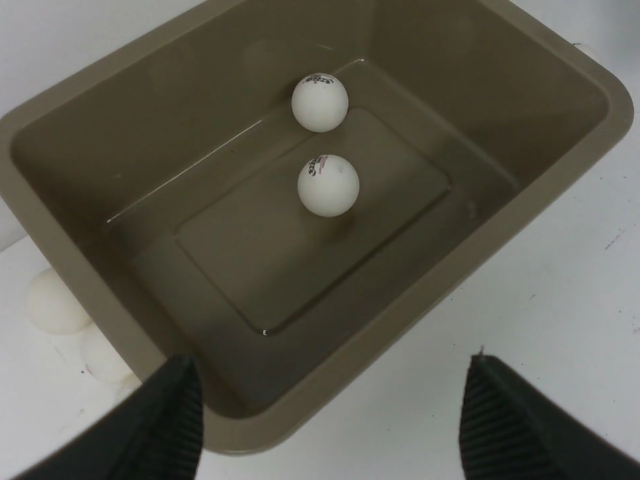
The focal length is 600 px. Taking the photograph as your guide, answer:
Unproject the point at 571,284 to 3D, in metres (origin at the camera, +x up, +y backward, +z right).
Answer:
(-0.028, -0.383, 0.160)

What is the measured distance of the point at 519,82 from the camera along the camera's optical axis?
0.380 metres

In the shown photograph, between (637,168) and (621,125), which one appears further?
(637,168)

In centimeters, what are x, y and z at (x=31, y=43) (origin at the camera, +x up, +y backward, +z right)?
(10.1, -31.4, -14.9)

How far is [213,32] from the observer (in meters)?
0.358

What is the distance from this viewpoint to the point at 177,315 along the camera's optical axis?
1.183 ft

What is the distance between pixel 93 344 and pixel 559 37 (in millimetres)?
319

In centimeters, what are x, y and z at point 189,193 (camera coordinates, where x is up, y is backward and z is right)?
(3.1, -40.3, -8.7)

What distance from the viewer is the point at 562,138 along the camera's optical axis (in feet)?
1.222

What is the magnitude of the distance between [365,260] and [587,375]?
5.77 inches

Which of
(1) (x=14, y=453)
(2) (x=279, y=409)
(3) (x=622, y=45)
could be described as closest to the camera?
(2) (x=279, y=409)

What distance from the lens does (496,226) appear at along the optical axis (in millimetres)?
296

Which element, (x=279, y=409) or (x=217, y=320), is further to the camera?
(x=217, y=320)

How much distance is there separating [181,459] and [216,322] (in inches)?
10.27

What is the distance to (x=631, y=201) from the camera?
0.416 m

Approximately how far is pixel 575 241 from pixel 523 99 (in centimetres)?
9.9

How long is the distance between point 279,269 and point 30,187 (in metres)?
0.149

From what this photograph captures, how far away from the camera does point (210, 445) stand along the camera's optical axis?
0.793ft

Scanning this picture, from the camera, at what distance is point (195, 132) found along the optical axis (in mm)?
399

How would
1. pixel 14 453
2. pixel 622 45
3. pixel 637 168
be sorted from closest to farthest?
1. pixel 14 453
2. pixel 637 168
3. pixel 622 45

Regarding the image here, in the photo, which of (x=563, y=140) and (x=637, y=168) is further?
(x=637, y=168)

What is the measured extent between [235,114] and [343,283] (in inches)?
5.51

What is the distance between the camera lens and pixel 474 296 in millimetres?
376
